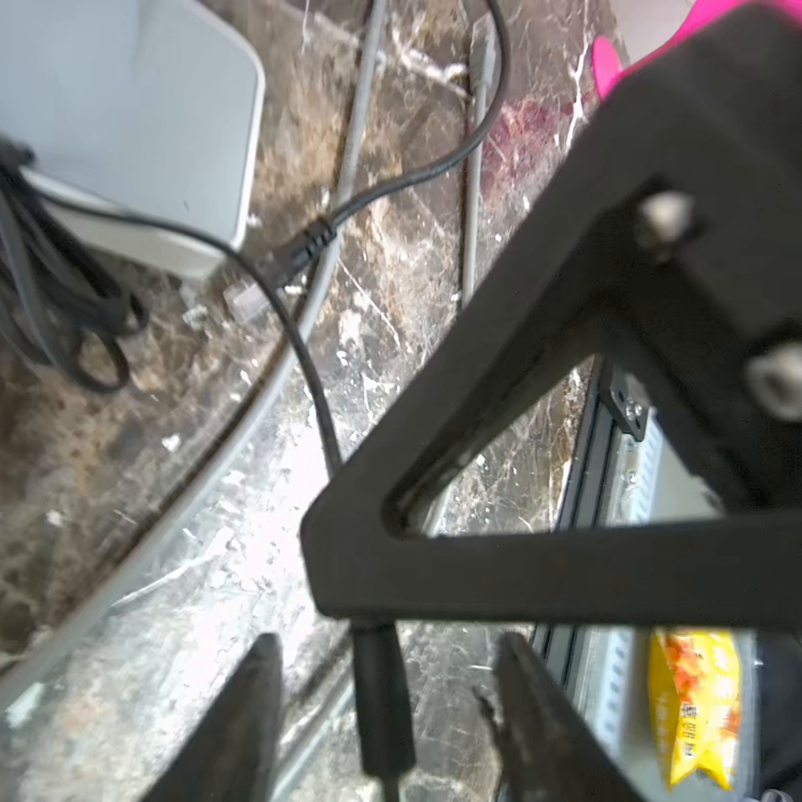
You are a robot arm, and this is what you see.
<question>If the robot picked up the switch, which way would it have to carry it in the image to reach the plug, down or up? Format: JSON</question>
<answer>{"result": "down"}</answer>
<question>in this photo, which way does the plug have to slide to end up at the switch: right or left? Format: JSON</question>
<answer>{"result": "left"}</answer>
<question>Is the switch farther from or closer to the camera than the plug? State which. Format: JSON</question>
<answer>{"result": "farther"}</answer>
